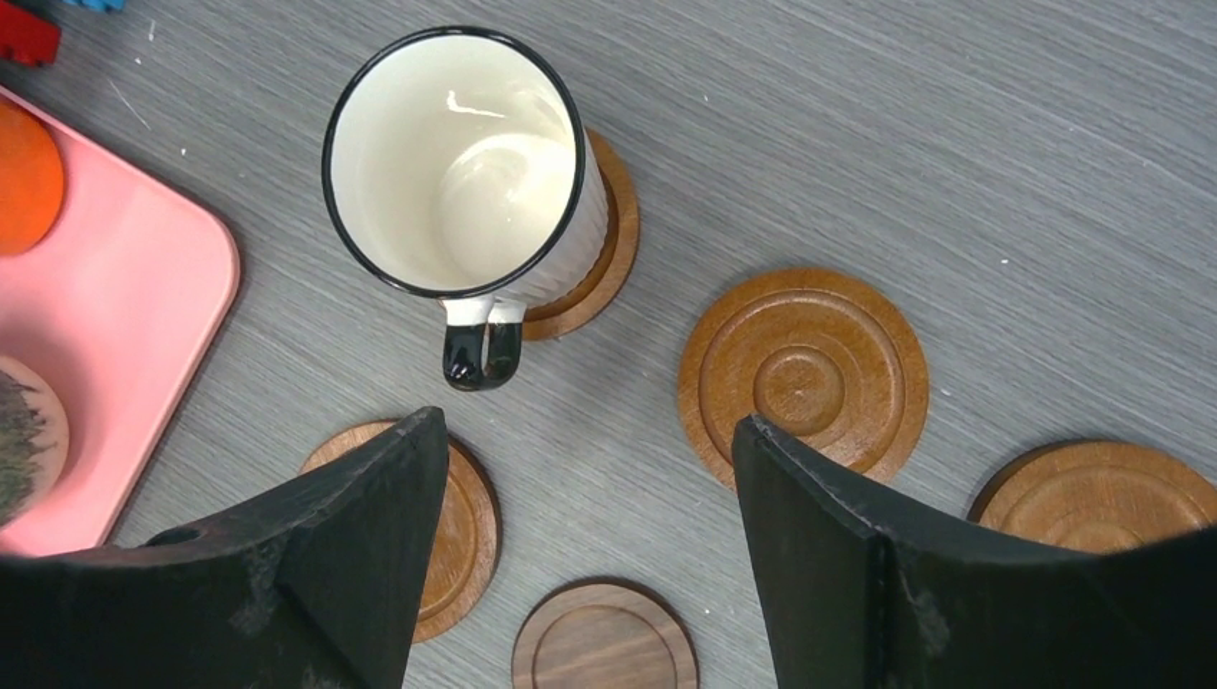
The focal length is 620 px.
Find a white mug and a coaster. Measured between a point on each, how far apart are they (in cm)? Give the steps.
White mug: pixel (467, 201), depth ≈ 29.1 cm
Coaster: pixel (602, 639), depth ≈ 29.3 cm
Offset in the image plane ≈ 21.6 cm
Depth offset = 29.3 - 29.1 = 0.2 cm
Distance = sqrt(offset in the image plane^2 + depth offset^2) = sqrt(21.6^2 + 0.2^2) = 21.6 cm
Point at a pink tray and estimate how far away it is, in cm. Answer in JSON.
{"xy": [115, 293], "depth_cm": 32.7}
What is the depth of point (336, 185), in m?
0.21
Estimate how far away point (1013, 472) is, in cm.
26.9
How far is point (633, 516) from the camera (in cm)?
29.7
